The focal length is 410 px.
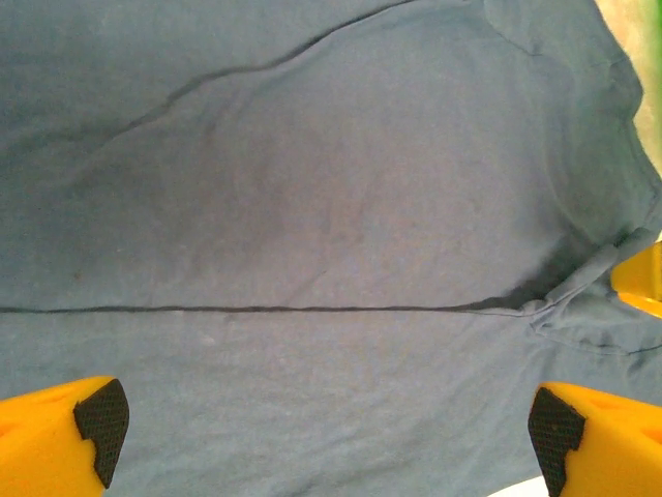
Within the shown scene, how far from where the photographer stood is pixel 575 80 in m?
0.35

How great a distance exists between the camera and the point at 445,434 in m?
0.25

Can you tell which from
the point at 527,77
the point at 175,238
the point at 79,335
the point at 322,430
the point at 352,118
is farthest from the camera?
the point at 527,77

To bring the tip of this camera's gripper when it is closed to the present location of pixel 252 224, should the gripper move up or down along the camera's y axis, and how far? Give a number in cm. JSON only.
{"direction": "up", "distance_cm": 4.8}

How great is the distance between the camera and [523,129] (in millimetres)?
309

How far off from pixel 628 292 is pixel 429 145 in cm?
15.4

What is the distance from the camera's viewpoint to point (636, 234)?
36.6 cm

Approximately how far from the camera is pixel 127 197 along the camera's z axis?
0.582 feet

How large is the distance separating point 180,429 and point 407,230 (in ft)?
0.53

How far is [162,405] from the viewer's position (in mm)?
177

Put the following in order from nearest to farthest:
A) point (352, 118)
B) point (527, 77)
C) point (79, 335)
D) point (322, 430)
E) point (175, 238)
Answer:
point (79, 335) < point (175, 238) < point (322, 430) < point (352, 118) < point (527, 77)

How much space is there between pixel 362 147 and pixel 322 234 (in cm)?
5.9

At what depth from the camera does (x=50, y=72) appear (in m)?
0.17

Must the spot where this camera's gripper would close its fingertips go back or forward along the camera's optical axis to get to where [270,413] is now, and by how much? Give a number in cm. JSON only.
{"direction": "forward", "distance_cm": 10.6}

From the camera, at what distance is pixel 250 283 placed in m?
0.20

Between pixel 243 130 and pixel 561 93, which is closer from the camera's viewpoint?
pixel 243 130

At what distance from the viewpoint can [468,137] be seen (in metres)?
0.28

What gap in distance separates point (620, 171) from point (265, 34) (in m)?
0.34

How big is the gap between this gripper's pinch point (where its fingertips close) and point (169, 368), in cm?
11.2

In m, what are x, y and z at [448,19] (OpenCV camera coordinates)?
(0.086, -0.161, 0.280)

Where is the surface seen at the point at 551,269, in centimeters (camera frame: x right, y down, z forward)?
(17.5, 1.4, 31.1)

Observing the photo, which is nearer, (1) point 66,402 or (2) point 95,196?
(1) point 66,402

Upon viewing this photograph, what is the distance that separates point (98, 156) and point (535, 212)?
29.0 centimetres

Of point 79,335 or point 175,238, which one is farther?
point 175,238

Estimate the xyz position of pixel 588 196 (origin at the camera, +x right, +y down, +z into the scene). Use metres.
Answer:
(0.224, -0.047, 0.342)

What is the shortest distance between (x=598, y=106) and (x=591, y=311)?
0.613 ft

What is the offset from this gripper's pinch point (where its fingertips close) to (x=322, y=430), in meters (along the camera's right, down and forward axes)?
(-0.002, 0.059, 0.118)
